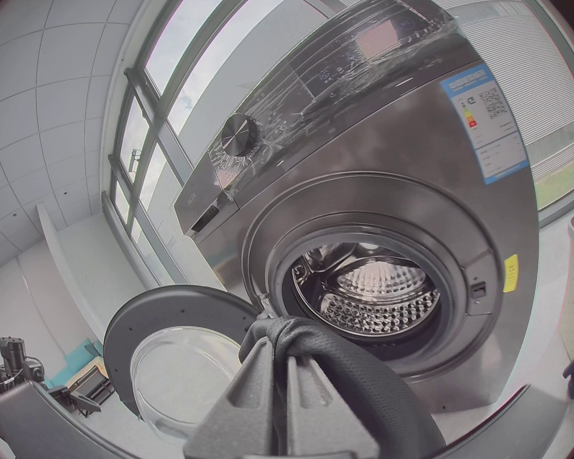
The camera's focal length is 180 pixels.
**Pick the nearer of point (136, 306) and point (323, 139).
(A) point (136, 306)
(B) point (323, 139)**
(B) point (323, 139)

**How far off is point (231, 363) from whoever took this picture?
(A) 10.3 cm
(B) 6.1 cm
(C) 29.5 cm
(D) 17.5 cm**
(C) 29.5 cm

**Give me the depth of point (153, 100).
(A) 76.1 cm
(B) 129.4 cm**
(B) 129.4 cm

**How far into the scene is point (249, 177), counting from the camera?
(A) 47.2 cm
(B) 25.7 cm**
(B) 25.7 cm

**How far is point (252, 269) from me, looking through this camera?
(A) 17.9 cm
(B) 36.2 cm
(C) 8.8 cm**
(B) 36.2 cm

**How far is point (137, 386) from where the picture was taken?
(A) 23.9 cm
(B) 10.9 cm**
(A) 23.9 cm

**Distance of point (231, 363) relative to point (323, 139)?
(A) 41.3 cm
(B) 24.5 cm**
(A) 41.3 cm

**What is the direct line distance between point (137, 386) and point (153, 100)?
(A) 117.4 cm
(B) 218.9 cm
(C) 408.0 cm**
(B) 218.9 cm

